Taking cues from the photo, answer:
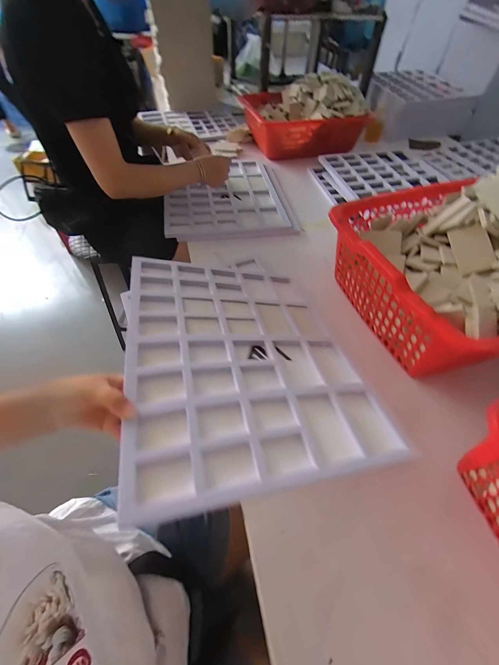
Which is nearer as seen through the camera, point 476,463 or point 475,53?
point 476,463

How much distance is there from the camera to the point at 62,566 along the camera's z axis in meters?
0.213

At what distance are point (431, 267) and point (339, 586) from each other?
55.3cm

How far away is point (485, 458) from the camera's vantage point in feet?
1.210

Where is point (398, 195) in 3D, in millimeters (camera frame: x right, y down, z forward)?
(326, -299, 608)

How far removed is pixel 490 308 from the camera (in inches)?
17.48

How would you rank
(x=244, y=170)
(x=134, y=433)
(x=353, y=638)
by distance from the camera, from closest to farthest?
1. (x=134, y=433)
2. (x=353, y=638)
3. (x=244, y=170)

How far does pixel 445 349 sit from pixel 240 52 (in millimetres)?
2015

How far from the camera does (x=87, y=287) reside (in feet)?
6.848

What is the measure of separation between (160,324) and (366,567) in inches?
17.15

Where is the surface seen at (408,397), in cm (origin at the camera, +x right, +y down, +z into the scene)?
(31.6, 12.9, 55.3)

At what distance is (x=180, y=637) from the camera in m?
0.316

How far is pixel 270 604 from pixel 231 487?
0.678ft

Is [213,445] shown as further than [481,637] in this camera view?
No

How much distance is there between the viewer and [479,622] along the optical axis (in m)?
0.342

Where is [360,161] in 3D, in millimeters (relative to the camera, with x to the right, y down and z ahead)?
(404, -621, 1014)

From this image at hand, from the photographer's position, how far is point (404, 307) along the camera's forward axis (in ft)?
1.538

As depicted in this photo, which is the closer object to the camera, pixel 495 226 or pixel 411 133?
pixel 495 226

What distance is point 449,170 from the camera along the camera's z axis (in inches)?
40.70

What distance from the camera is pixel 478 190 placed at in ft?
1.685

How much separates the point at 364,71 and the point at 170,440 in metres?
1.802

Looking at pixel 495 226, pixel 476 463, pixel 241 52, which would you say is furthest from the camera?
pixel 241 52

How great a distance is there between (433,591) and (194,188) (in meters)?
1.023
